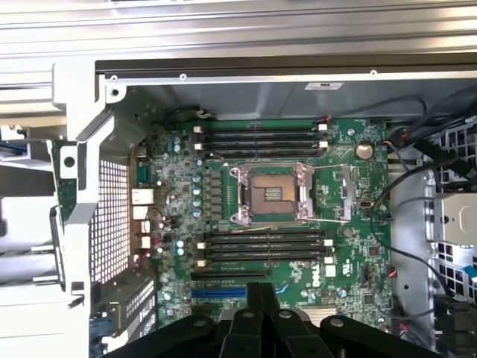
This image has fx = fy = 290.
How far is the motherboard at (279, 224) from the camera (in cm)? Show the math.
Physical size ≈ 28.2 cm
Endpoints: (136, 226), (369, 224)
Size in the image = √((369 - 136)² + (226 - 224)²) = 233 px
Distance from the camera = focal length × physical size / size in the image = 290 × 28.2 / 233 = 35.1 cm
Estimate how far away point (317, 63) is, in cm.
21.2
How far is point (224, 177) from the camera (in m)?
0.363
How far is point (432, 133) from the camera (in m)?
0.358
